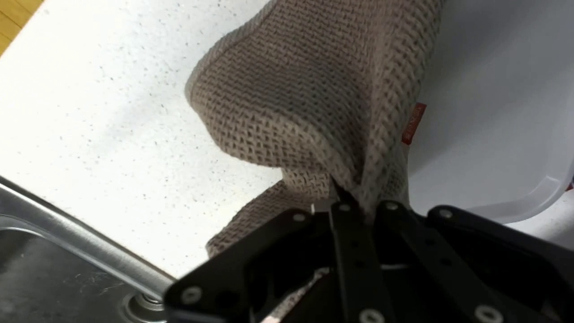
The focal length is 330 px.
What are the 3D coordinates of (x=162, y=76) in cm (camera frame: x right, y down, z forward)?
(-11.3, -7.2, 29.0)

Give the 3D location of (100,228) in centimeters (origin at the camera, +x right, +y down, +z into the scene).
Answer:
(-20.9, 7.7, 36.1)

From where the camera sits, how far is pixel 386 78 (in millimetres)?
135

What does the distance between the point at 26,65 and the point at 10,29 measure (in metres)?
0.04

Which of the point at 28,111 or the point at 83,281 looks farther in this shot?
the point at 83,281

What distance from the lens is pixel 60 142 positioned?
0.31 meters

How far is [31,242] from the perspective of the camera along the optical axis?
1.679 ft

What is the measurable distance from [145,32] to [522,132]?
385 mm

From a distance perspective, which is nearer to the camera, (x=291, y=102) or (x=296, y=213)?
(x=296, y=213)

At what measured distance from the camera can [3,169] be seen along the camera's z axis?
1.046 ft

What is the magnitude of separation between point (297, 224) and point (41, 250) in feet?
1.91

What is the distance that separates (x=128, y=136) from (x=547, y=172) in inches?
18.02

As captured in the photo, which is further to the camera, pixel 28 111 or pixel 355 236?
pixel 28 111

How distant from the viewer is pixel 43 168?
12.67 inches

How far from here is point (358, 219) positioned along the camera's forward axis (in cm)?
11.2

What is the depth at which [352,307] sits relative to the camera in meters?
0.07

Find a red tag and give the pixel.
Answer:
[413, 123]

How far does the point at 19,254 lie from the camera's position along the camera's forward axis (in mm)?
520
